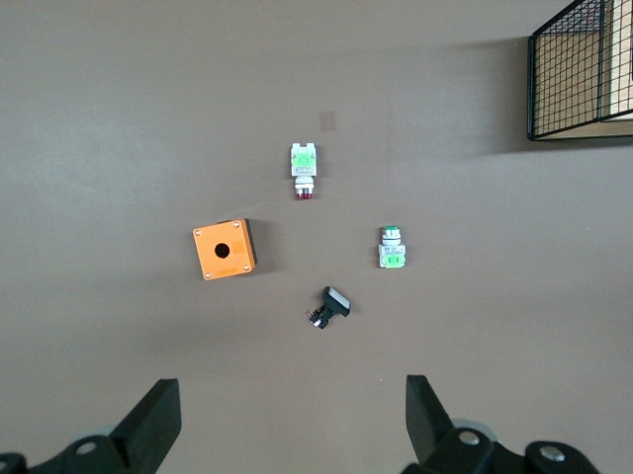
- Do you know how wide the orange box is? A rough figure will do.
- about 8 cm
